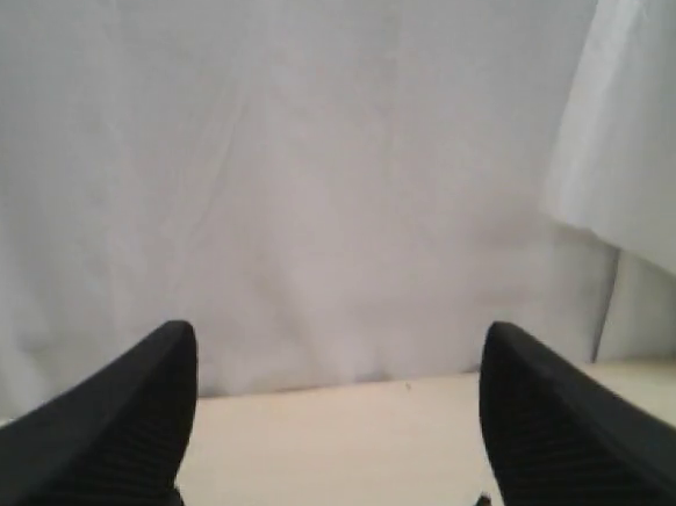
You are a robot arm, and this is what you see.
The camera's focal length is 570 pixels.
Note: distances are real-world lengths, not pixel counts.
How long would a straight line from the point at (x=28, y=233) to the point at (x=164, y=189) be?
0.166 meters

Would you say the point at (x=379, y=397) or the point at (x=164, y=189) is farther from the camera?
the point at (x=379, y=397)

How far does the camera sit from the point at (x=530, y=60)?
0.628 meters

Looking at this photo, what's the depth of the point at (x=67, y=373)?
0.740 meters

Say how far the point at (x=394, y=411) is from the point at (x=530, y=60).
0.449 meters

